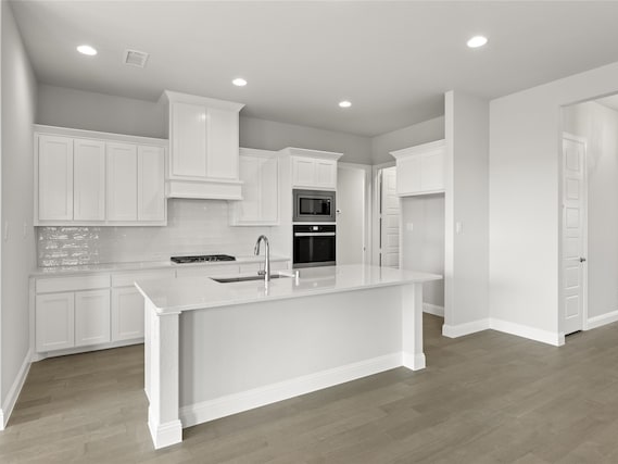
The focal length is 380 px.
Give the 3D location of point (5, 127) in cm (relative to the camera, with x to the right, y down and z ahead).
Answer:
(-206, -71, 259)

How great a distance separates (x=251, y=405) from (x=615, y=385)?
2942 mm

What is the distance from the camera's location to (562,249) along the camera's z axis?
166 inches

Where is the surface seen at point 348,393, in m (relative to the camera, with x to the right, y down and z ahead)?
(0.30, 1.24, 2.93)

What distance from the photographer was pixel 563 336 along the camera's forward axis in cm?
418

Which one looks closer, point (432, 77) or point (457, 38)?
point (457, 38)

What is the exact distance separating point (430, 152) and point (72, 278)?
4.24 m

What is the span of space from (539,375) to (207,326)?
9.35 feet

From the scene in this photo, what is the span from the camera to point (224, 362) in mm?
2630

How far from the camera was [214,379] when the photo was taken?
8.51ft

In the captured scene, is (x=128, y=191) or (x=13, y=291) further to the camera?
(x=128, y=191)

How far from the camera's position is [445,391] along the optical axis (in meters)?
2.98

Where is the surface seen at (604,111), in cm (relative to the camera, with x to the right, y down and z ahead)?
(397, -162, 514)

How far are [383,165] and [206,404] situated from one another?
486cm

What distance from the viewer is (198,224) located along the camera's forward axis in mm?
4982

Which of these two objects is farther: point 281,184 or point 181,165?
point 281,184

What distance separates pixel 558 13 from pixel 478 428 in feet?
9.82

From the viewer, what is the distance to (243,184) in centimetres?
501

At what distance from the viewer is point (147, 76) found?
3950 millimetres

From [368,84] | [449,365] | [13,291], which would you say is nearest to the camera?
[13,291]

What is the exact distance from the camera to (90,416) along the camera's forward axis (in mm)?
2599

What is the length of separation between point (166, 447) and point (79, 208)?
2807 millimetres

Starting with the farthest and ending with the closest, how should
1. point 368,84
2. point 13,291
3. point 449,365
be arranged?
point 368,84 > point 449,365 > point 13,291
